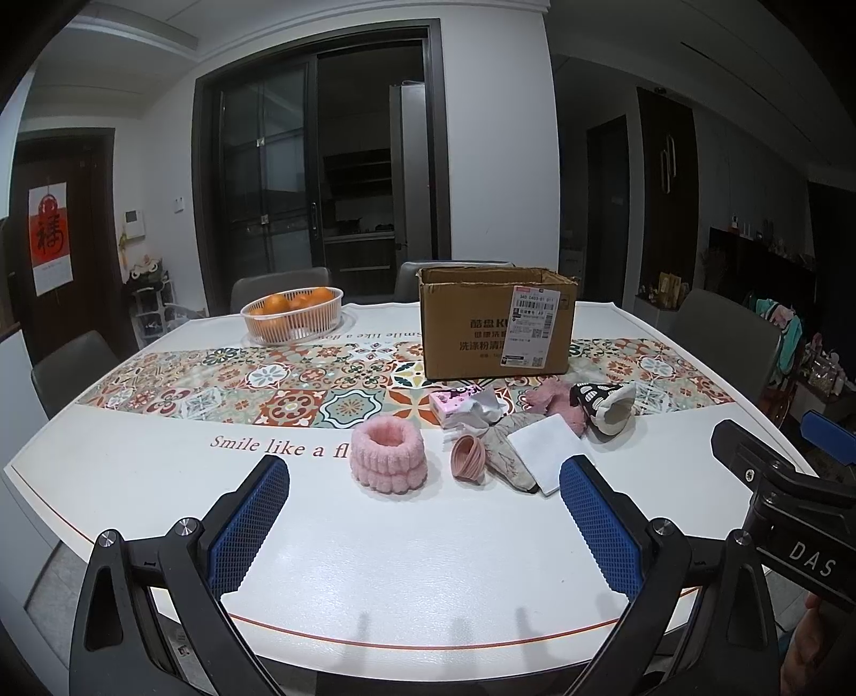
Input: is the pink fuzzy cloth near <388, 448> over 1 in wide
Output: Yes.
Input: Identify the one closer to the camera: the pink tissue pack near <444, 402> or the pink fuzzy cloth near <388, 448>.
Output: The pink fuzzy cloth.
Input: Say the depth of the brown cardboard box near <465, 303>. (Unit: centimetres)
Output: Estimated at 44.5 cm.
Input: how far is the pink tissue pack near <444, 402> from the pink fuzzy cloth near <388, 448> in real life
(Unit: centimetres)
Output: 12.3 cm
